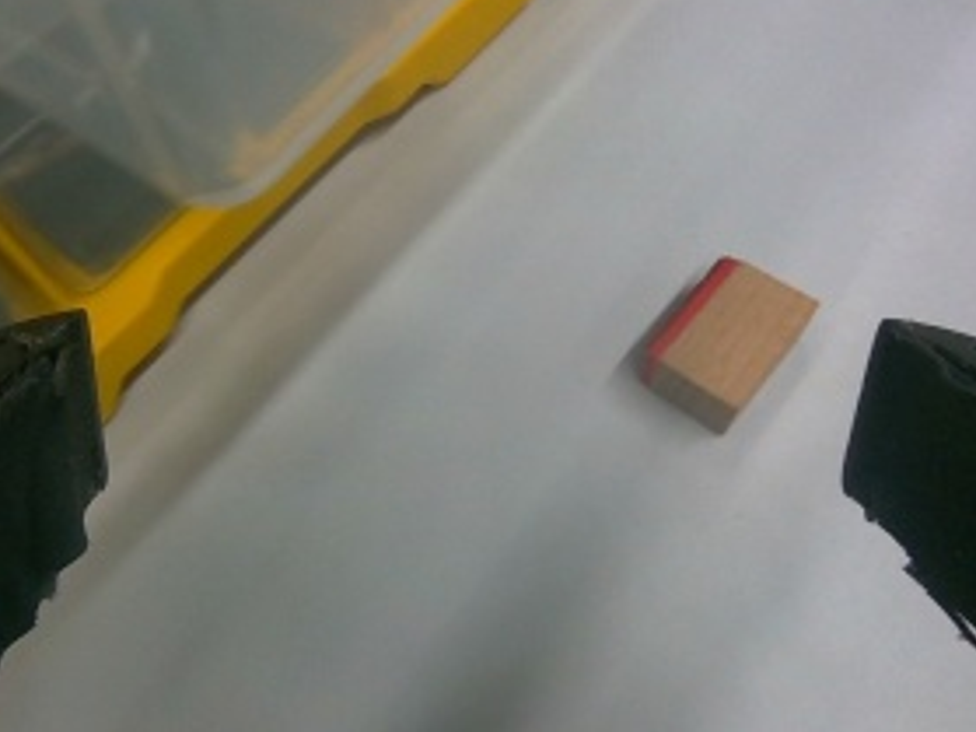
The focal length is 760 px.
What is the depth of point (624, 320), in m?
0.196
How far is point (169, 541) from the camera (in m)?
0.182
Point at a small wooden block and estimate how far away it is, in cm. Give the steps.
Pixel: (729, 334)
Edge pixels: (676, 404), (770, 278)
Span in the image = sqrt((770 - 676)^2 + (404 - 278)^2) = 157 px
Actual span: about 3.7 cm
Depth = focal length * actual span / span in the image = 760 * 3.7 / 157 = 17.9 cm
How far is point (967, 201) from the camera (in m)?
0.200
